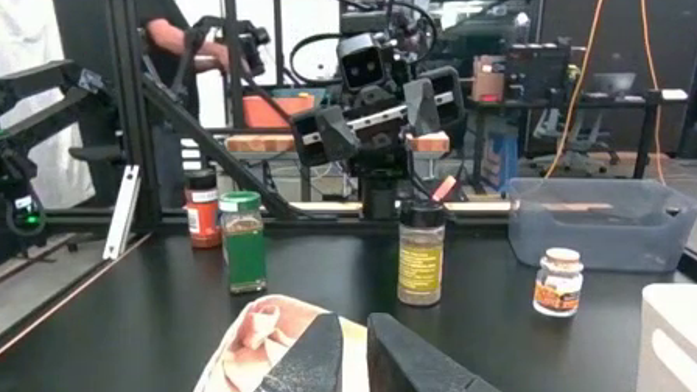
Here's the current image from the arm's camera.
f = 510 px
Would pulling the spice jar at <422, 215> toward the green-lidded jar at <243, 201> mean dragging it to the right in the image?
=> no
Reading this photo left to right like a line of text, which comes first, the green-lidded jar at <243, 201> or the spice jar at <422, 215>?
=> the green-lidded jar
